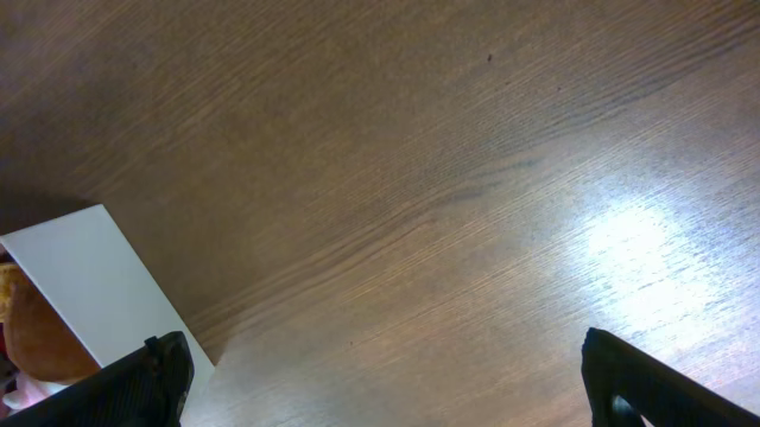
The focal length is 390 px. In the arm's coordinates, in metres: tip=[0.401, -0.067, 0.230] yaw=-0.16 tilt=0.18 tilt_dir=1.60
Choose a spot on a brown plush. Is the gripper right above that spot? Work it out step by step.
Brown plush: pixel (49, 355)
Where the gripper would land: (388, 184)
Offset right in the picture ~ -0.267 m
Offset up in the picture ~ -0.131 m
Picture right, in the arm's axes = (cos(yaw), sin(yaw)) = (cos(-0.16), sin(-0.16)) = (0.987, -0.159)
Picture up, in the arm's axes = (-sin(yaw), cos(yaw)) = (0.159, 0.987)
Move = offset right * picture right + offset up * picture up = -0.267 * (0.987, -0.159) + (-0.131) * (0.159, 0.987) = (-0.284, -0.087) m
Target = tip + move = (0.401, -0.067) + (-0.284, -0.087) = (0.117, -0.154) m
Distance to move = sqrt((-0.284)**2 + (-0.087)**2) = 0.297 m
Lined up (within 0.02 m)? 0.297 >= 0.02, so no
